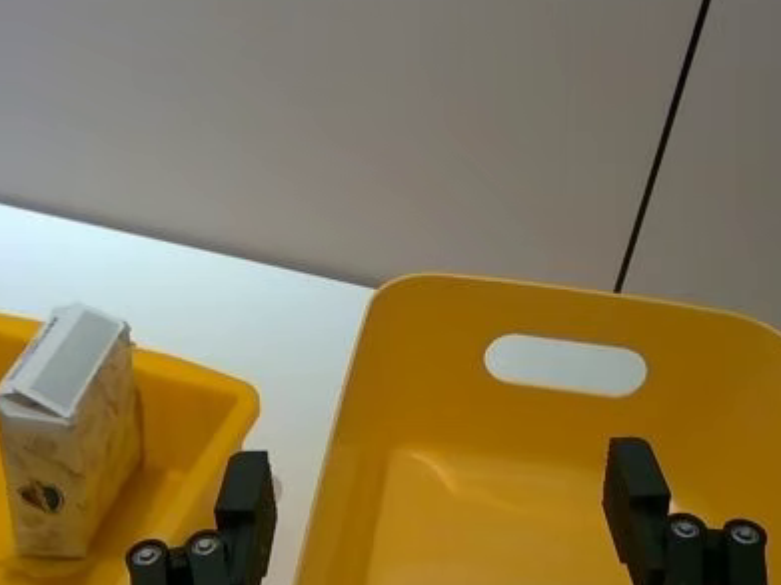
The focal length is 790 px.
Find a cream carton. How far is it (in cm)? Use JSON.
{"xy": [66, 404], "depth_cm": 30.5}
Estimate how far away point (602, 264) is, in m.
0.502
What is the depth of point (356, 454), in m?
0.357
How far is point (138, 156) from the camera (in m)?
0.542
